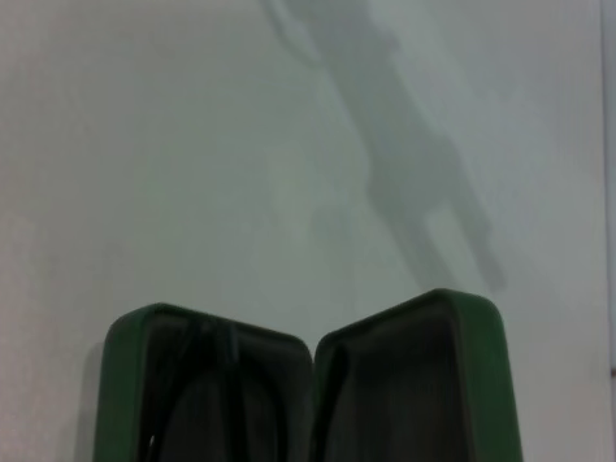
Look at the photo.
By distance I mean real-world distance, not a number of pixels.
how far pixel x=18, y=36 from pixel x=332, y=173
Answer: 0.147m
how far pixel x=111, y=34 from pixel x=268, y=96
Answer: 0.076m
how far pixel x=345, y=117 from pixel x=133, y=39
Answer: 0.116m
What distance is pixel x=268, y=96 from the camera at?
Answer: 0.336m
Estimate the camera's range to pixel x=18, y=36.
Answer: 0.256m
